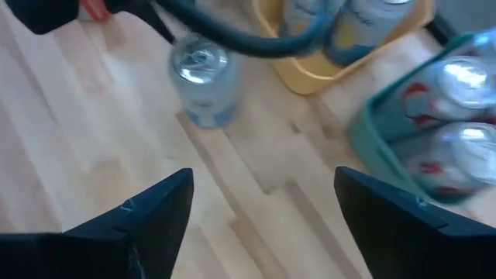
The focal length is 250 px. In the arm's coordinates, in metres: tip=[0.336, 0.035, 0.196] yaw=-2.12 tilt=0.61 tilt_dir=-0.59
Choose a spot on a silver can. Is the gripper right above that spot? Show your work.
Silver can: pixel (446, 95)
Where the gripper would land: (249, 194)
Error right in the picture ≈ 0.179 m
Error up in the picture ≈ 0.087 m
Picture right, in the arm's axes = (cos(yaw), sin(yaw)) = (cos(-2.12), sin(-2.12)) = (-0.522, -0.853)
Picture up, in the arm's axes = (-sin(yaw), cos(yaw)) = (0.853, -0.522)
Move = error right × picture right + error up × picture up = 0.179 × (-0.522, -0.853) + 0.087 × (0.853, -0.522) = (-0.019, -0.198) m
Goal = tip + move = (0.336, 0.035) + (-0.019, -0.198) = (0.317, -0.163) m
Distance to move = √((-0.019)² + (-0.198)²) = 0.199 m
Lined up (within 0.02 m)? 0.199 ≥ 0.02, so no
